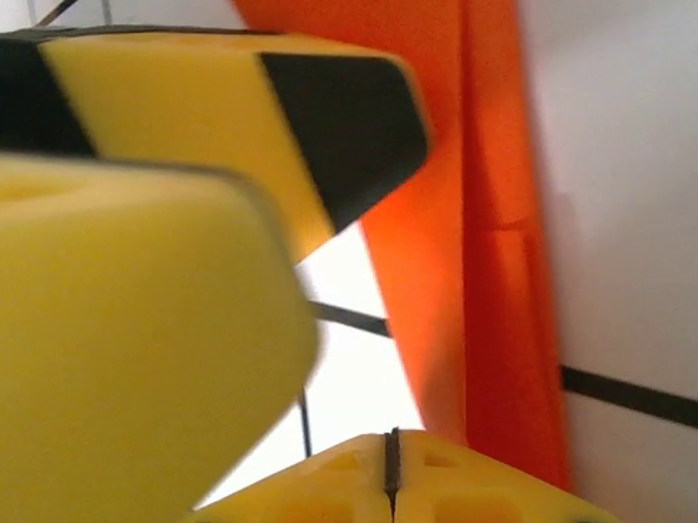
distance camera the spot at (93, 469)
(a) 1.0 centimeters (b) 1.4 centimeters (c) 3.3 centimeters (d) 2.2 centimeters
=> (c)
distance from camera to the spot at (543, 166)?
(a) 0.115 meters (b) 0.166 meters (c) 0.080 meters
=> (c)
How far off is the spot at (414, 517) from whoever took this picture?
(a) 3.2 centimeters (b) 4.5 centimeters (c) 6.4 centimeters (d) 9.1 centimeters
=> (c)
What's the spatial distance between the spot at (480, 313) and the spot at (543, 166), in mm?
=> 25 millimeters
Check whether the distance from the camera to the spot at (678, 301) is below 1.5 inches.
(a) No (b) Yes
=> (a)
